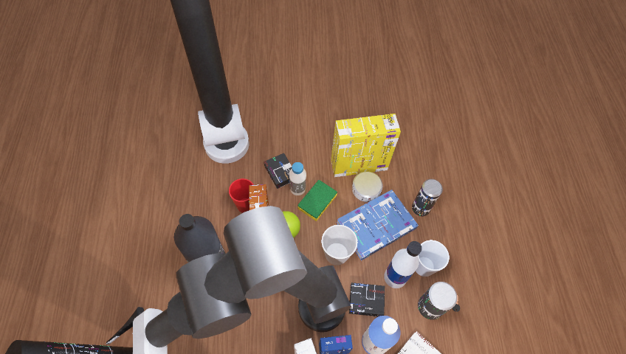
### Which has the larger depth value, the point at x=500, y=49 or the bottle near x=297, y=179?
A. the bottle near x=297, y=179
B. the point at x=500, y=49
B.

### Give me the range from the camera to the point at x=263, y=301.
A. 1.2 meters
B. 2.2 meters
A.

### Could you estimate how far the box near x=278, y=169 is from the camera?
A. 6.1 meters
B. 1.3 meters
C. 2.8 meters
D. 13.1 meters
B.

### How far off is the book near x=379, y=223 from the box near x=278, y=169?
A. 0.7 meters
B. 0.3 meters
B.

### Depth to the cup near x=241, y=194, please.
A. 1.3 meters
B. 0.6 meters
A.

